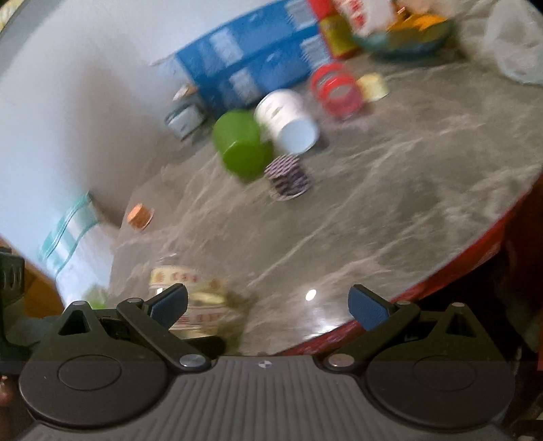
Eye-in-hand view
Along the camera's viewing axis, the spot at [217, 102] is 51 cm out.
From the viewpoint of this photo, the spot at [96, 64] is 52 cm away.
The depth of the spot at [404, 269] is 16 cm.
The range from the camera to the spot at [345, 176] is 25 cm.
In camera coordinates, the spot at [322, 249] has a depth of 21 cm.
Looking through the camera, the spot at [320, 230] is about 23 cm away.
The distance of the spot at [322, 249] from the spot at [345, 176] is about 9 cm.
